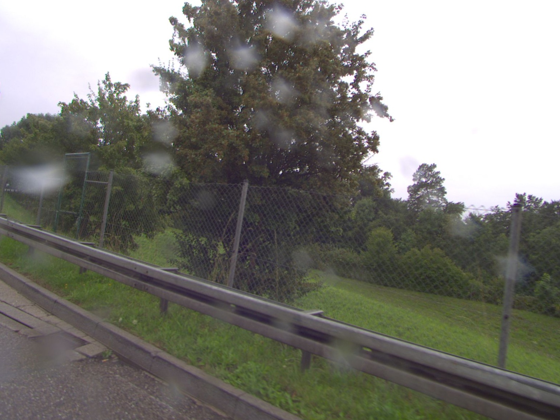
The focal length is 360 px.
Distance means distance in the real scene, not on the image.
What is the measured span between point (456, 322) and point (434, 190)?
1690 inches

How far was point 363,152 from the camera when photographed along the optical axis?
925cm

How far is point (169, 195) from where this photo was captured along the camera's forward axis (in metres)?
7.66

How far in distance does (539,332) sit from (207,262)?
3221 cm

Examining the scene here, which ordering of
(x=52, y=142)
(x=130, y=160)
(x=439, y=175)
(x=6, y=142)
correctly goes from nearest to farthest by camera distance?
(x=52, y=142) < (x=130, y=160) < (x=6, y=142) < (x=439, y=175)

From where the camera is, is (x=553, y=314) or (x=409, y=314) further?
(x=553, y=314)

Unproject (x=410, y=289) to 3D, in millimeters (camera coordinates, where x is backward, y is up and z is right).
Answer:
(-39424, -8416, 14270)

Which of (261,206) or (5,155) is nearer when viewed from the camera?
(261,206)

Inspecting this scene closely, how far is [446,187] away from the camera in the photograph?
66.4 m

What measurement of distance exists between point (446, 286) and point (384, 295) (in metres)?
6.48

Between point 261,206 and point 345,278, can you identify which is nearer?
point 261,206

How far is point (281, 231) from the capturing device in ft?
34.9

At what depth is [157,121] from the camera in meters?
9.19

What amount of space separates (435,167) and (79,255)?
6776 cm

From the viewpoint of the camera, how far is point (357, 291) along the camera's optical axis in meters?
36.8

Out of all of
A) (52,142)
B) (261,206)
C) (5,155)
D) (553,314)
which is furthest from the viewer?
(5,155)

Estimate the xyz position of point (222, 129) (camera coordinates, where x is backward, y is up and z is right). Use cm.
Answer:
(-746, 161, -120)

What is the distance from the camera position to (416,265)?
38695mm

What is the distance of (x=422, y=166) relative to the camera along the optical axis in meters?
66.4

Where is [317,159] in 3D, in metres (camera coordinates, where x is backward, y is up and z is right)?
(-10.61, 1.44, 1.09)

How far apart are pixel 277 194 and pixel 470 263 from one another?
55.2 metres

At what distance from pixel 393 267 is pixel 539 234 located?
116ft

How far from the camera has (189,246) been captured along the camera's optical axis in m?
12.0
